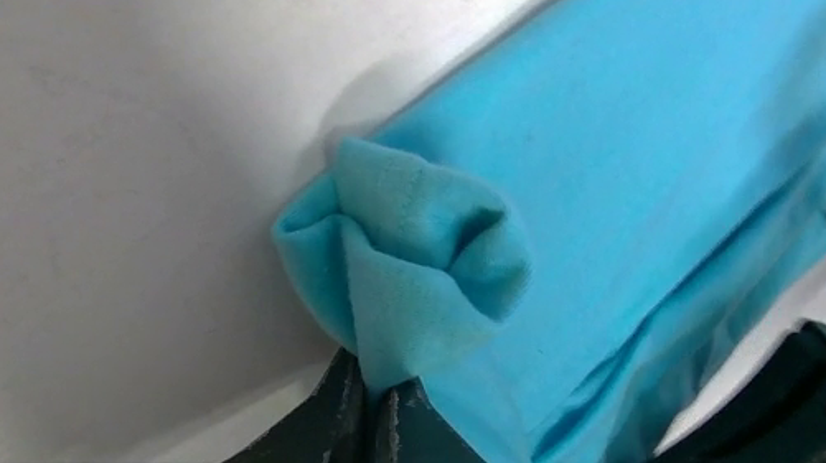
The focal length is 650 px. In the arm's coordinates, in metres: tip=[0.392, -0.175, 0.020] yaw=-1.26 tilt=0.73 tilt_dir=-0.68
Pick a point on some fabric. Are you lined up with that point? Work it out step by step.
Fabric: at (564, 233)
Where the gripper would land if lowered vertically: (361, 346)
Gap right in the image ~ 0.068 m
Gap up in the image ~ 0.013 m
Image right, in the arm's axes = (cos(yaw), sin(yaw)) = (cos(-1.26), sin(-1.26)) = (0.306, -0.952)
Image up, in the arm's axes = (-sin(yaw), cos(yaw)) = (0.952, 0.306)
Move = gap right * image right + gap up * image up = 0.068 * (0.306, -0.952) + 0.013 * (0.952, 0.306) = (0.033, -0.061) m
Target = tip + move = (0.392, -0.175) + (0.033, -0.061) = (0.425, -0.236) m
Distance to move = sqrt(0.033**2 + (-0.061)**2) = 0.069 m
Lined up (within 0.02 m)? 0.069 >= 0.02, so no
